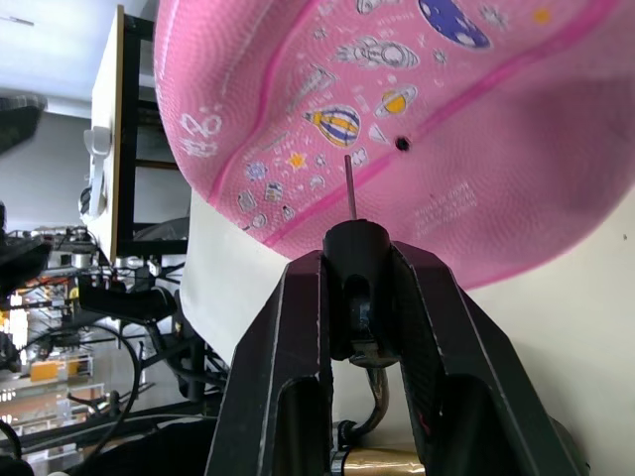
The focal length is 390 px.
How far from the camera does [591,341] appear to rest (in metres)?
0.156

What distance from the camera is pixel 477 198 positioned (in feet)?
0.431

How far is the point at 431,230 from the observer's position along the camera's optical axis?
147mm

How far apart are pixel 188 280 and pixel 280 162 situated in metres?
0.545

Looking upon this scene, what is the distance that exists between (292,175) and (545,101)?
0.111 meters

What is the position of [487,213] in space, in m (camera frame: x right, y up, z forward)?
(0.057, 0.007, 0.129)

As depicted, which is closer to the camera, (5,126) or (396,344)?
(396,344)

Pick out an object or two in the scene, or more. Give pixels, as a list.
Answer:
- thin needle (350, 183)

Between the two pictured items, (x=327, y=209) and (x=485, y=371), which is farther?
(x=327, y=209)

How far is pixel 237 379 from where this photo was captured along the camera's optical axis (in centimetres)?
6.1

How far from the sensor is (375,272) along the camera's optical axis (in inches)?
3.36

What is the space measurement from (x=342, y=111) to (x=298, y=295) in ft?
0.337

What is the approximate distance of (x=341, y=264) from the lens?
0.287 feet

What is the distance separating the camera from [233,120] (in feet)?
0.482

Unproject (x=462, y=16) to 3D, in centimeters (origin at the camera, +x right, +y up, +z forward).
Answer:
(3.9, 5.9, 10.3)

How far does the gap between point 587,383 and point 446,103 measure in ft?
0.421

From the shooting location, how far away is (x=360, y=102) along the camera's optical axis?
5.93 inches

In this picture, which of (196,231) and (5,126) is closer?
(5,126)
